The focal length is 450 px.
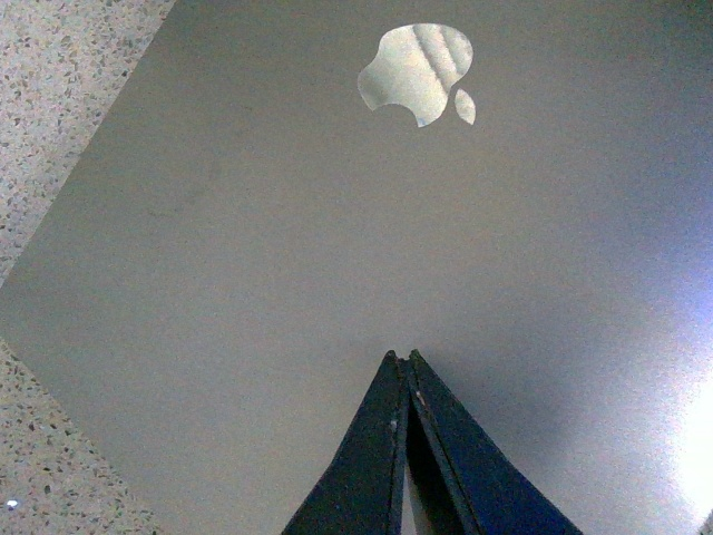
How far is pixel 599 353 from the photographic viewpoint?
10.1 cm

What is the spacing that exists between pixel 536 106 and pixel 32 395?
7.88 inches

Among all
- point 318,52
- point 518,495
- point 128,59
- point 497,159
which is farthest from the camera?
point 128,59

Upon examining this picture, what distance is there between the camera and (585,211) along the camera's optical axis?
108 mm

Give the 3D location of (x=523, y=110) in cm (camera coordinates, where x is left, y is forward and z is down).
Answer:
(-4.4, 11.7, -4.3)

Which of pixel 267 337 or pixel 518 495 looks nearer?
pixel 518 495

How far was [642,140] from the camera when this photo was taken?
0.108 metres

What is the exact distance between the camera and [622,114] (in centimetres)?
11.1

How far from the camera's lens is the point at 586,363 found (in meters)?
0.102

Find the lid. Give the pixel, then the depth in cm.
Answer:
(280, 244), 13.1 cm

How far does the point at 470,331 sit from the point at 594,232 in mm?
38

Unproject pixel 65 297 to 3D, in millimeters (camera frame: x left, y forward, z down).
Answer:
(105, 160, 8)

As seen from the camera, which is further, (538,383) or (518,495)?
(538,383)

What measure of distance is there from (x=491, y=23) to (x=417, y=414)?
110 millimetres

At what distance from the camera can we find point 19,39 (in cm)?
18.8

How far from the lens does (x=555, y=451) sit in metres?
0.100

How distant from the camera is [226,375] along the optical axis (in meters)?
0.132
